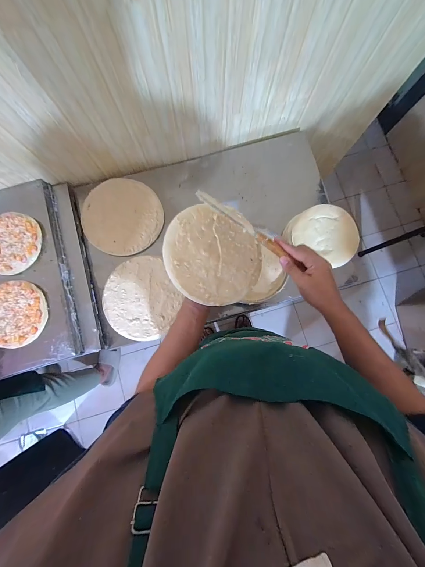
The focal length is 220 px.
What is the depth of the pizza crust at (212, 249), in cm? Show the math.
Opposite edges: (205, 203), (205, 306)
Actual span ≈ 19.7 cm
Span in the image = 306 − 203 = 103 px
Distance from the camera = focal length × actual span / span in the image = 220 × 19.7 / 103 = 42.1 cm
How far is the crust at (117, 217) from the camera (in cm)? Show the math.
Opposite edges: (80, 217), (164, 217)
Actual span ≈ 29.9 cm
Span in the image = 164 − 80 = 84 px
Distance from the camera = focal length × actual span / span in the image = 220 × 29.9 / 84 = 78.3 cm
